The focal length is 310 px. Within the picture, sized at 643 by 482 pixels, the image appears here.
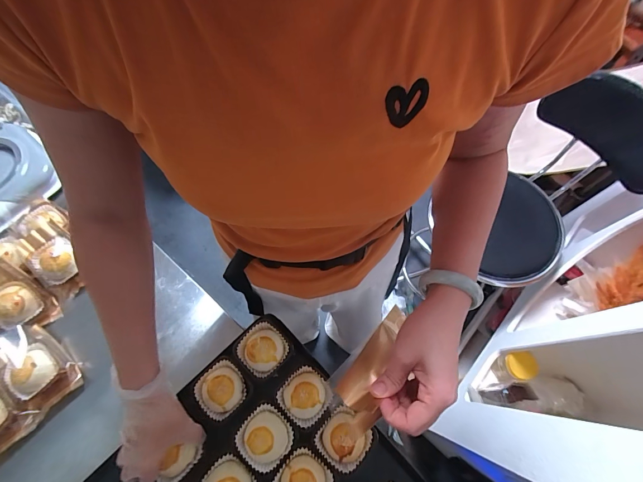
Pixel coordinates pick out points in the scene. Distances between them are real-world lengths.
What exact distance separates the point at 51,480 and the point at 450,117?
2.258ft

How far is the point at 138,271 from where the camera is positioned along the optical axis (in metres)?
0.363

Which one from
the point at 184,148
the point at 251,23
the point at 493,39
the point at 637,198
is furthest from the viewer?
the point at 637,198

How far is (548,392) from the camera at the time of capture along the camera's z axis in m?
0.802

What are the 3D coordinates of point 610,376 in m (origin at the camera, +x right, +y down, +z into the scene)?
(0.697, 0.326, 0.756)

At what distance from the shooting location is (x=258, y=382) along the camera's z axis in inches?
18.12

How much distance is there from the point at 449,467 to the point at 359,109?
36.55 inches

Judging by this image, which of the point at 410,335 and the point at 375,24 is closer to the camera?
the point at 375,24

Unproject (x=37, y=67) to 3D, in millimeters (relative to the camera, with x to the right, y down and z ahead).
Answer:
(-175, -107, 193)

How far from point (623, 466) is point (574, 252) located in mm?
904

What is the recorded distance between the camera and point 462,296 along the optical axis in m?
0.296

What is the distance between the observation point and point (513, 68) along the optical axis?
0.654ft

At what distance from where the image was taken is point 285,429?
17.13 inches

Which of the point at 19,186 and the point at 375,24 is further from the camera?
the point at 19,186

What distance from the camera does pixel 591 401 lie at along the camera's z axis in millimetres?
766

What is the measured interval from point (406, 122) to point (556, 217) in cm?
92.8

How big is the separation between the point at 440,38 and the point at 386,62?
3.1 centimetres

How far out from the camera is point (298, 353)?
1.571 feet

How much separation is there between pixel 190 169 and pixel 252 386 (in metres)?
0.348

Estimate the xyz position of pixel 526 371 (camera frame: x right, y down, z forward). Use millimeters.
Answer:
(530, 337, 810)

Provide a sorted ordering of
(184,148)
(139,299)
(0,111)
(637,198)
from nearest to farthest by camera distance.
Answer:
(184,148)
(139,299)
(0,111)
(637,198)

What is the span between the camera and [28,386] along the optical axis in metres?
0.465

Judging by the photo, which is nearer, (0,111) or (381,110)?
(381,110)
